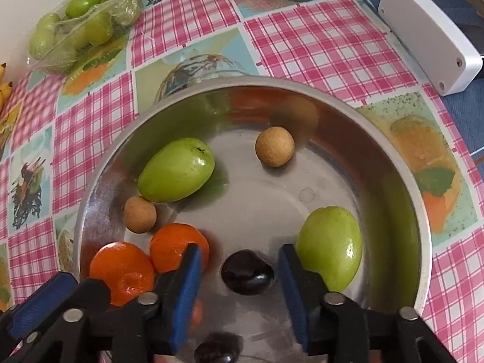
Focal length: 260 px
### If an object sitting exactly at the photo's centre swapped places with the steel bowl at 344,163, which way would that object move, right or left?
right

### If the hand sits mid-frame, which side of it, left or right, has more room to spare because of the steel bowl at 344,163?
left

